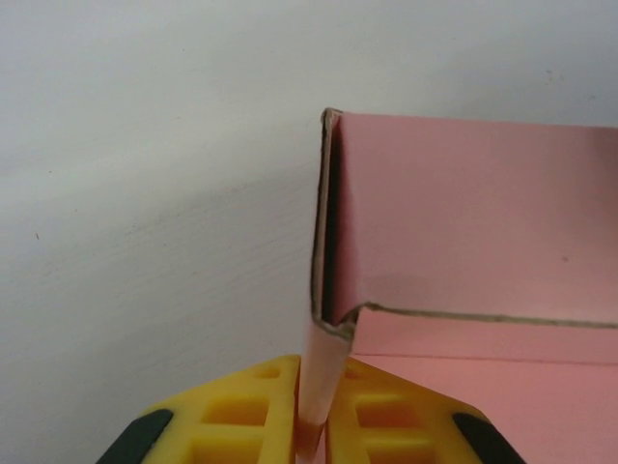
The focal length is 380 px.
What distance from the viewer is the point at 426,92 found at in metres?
0.227

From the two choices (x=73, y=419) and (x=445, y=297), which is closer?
(x=445, y=297)

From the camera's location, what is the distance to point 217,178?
18.4cm

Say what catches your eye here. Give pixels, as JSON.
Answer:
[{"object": "paper box", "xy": [464, 221]}]

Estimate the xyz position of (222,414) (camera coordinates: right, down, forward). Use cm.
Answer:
(-1.6, 3.5, 7.1)

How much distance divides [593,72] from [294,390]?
11.46 inches

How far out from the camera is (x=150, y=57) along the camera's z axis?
236 millimetres

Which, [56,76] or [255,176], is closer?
[255,176]

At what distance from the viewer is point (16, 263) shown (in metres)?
0.154

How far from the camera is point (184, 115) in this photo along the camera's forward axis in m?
0.207

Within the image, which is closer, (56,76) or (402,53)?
(56,76)

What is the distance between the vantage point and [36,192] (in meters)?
0.174

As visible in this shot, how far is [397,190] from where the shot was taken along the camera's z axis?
7.7cm

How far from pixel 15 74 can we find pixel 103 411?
0.207 meters

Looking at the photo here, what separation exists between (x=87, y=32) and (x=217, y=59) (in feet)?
0.306

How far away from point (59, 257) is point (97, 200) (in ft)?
0.102

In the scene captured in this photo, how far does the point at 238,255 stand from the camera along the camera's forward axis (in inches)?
6.33

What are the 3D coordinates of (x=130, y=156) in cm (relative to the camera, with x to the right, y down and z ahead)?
(-8.8, -3.8, 18.9)
